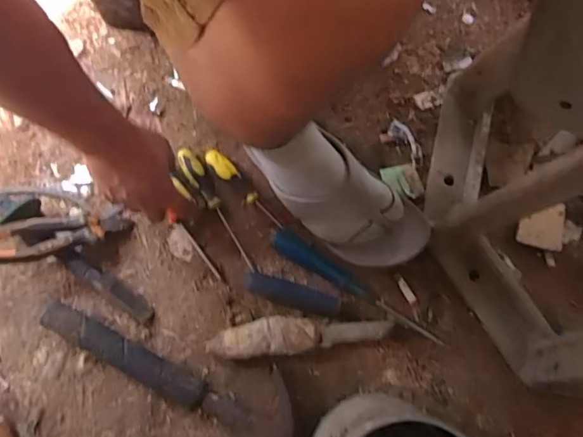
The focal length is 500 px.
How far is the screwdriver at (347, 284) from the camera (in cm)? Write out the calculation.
Opposite edges: (274, 232), (444, 345)
True span parallel to the image plane ≈ 24.2 cm
Apparent span = √((444 - 274)² + (345 - 232)²) = 204 px
Depth = focal length × true span / apparent span = 500 × 24.2 / 204 = 59.3 cm
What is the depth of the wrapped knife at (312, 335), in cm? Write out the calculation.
Opposite edges: (205, 342), (394, 326)
True span parallel to the image plane ≈ 21.7 cm
Apparent span = √((394 - 205)² + (342 - 326)²) = 190 px
Depth = focal length × true span / apparent span = 500 × 21.7 / 190 = 57.1 cm
